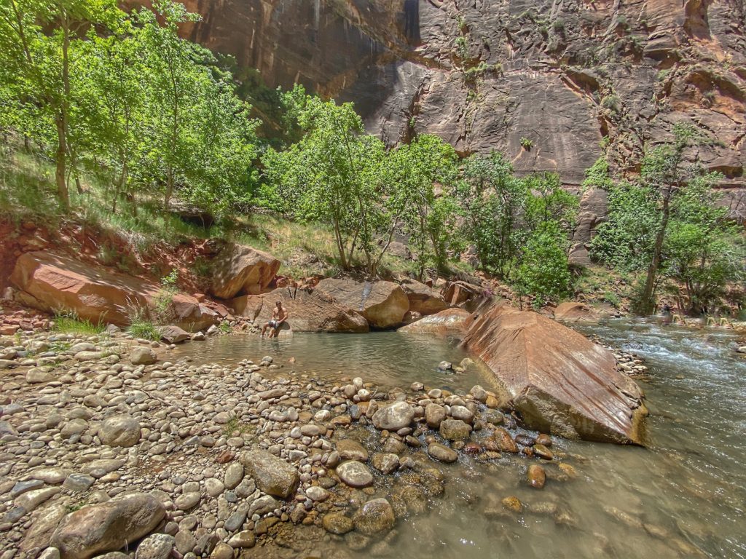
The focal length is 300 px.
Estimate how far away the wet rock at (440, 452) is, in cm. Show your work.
Opposite edges: (427, 446), (457, 460)
Real size ≈ 40.5 cm
Size in pixels = √((457 − 427)² + (460 − 446)²) = 33 px
Distance = focal length × real size / size in pixels = 300 × 40.5 / 33 = 368.2 cm
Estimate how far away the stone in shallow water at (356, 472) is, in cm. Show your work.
Opposite edges: (336, 474), (372, 474)
Real size ≈ 38.8 cm
Size in pixels = 372 − 336 = 36 px
Distance = focal length × real size / size in pixels = 300 × 38.8 / 36 = 323.3 cm
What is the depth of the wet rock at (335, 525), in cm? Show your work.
Opposite edges: (321, 523), (353, 523)
Real size ≈ 28.5 cm
Size in pixels = 353 − 321 = 32 px
Distance = focal length × real size / size in pixels = 300 × 28.5 / 32 = 267.2 cm
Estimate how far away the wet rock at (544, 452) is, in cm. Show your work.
Opposite edges: (532, 446), (554, 457)
Real size ≈ 31.1 cm
Size in pixels = √((554 − 532)² + (457 − 446)²) = 25 px
Distance = focal length × real size / size in pixels = 300 × 31.1 / 25 = 373.2 cm
